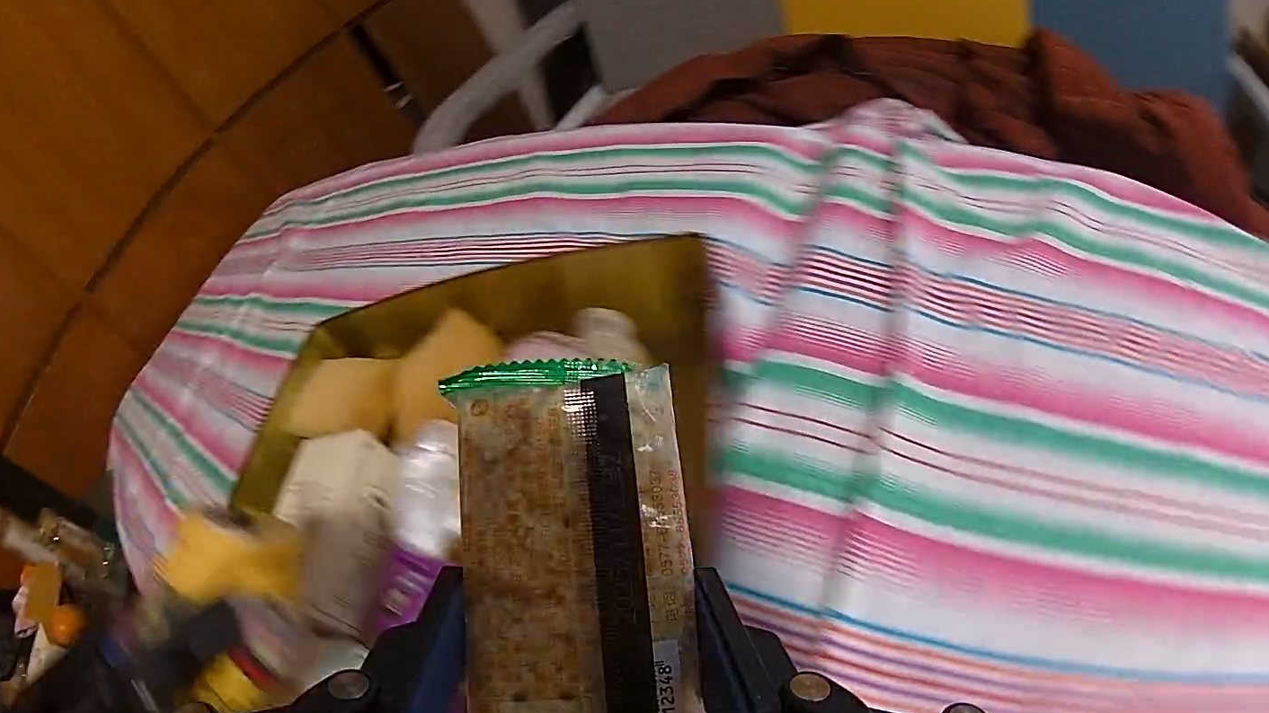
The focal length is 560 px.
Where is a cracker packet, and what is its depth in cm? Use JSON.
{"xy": [585, 707], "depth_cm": 9.9}
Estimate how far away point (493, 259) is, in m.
0.38
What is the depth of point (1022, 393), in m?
0.19
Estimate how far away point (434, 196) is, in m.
0.49
